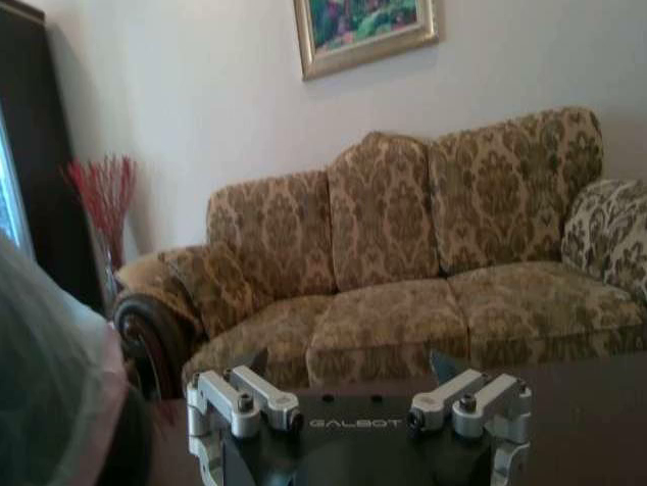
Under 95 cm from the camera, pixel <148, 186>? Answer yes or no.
No
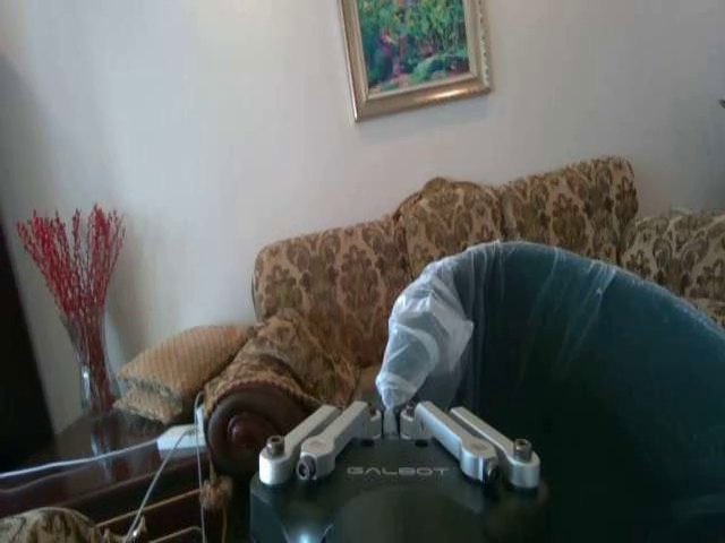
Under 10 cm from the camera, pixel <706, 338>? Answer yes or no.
No
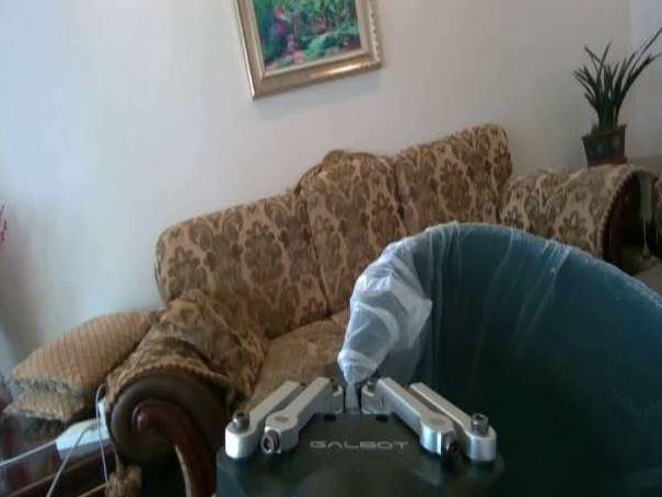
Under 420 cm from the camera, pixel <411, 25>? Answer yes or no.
Yes
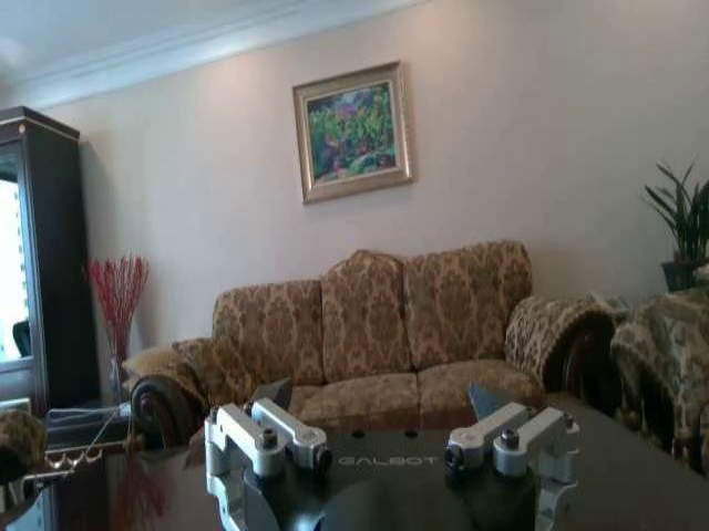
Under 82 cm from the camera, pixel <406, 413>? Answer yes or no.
No
